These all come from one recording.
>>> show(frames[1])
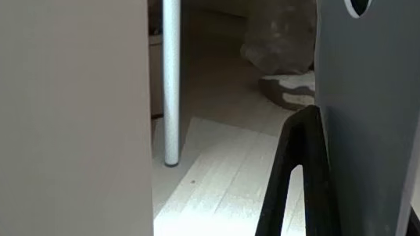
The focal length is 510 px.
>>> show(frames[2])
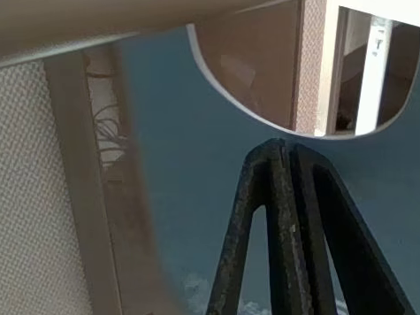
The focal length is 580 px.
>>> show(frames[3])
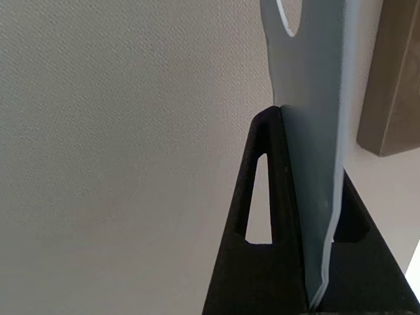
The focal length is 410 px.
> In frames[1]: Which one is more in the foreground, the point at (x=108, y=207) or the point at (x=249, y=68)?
The point at (x=108, y=207) sits closer.
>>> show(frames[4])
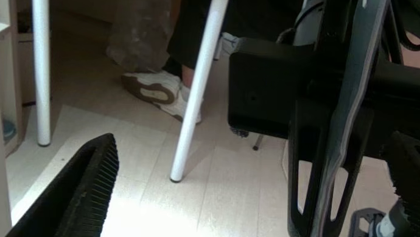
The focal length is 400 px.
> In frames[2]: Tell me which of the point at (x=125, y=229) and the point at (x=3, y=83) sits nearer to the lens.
The point at (x=3, y=83) sits closer.
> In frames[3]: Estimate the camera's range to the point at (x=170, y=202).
It's 22.0 cm away.
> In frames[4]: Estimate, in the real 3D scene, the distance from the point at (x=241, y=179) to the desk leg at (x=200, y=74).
Around 49.3 cm, point to point.
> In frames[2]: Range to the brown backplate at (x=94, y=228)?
About 19.3 cm from the camera.
